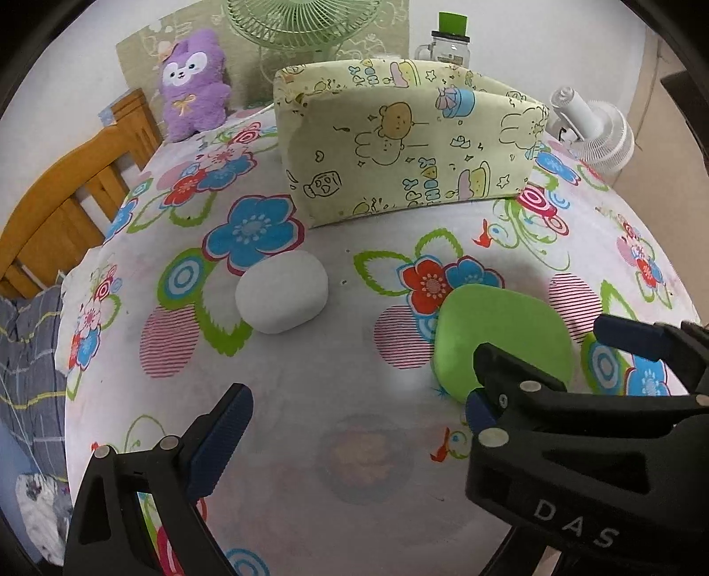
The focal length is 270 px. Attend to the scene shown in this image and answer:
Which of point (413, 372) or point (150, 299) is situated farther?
point (150, 299)

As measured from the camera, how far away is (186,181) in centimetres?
25.8

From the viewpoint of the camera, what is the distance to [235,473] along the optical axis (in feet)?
0.370

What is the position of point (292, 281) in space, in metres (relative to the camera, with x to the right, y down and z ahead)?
(-0.037, -0.016, 0.150)

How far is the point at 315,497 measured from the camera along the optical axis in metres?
0.108

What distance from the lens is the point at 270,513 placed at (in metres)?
0.103

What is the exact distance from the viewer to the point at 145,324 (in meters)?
0.159

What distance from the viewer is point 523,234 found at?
0.613 ft

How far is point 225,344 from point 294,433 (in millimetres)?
68

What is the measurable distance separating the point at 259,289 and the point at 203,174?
229 mm

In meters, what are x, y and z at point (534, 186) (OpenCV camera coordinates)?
(0.187, -0.132, 0.223)

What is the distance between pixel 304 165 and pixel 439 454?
172 millimetres

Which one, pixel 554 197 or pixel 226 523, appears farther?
pixel 554 197

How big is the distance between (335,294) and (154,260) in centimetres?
17.3

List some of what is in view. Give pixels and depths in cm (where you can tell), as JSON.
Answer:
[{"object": "purple plush toy", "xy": [193, 85]}, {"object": "pale yellow cartoon-print box", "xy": [398, 145], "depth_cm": 14.2}, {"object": "wooden chair", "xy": [71, 195]}, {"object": "white fan", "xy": [593, 133]}, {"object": "green-lidded jar", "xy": [450, 33]}, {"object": "green fan", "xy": [306, 27]}]

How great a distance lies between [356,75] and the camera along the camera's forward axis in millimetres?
200

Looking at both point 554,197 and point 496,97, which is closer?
point 496,97

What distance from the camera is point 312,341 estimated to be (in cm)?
14.9
